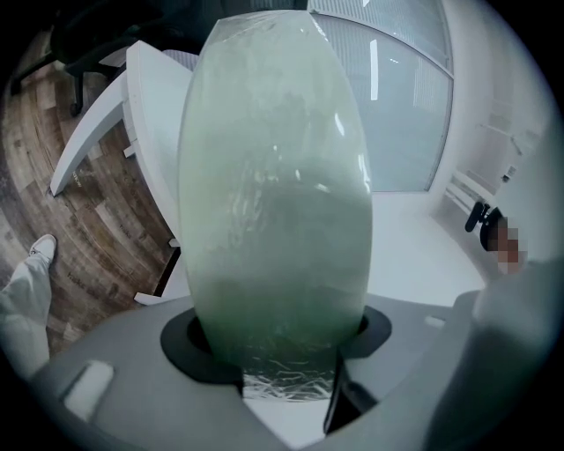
[INFO] camera-to-point at (385, 236) distance: 87.3 cm
[INFO] far object the point at (387, 177) vs the point at (371, 282): The point at (387, 177)
[INFO] line length the point at (397, 262) to the point at (164, 294): 160.4 cm
[INFO] the point at (164, 294) depth value: 67.2 cm
[INFO] d(the point at (387, 177), the point at (388, 273)): 69.1 cm
[INFO] the point at (397, 262) camera depth: 71.5 cm
[INFO] the point at (388, 273) depth (from camera): 69.9 cm
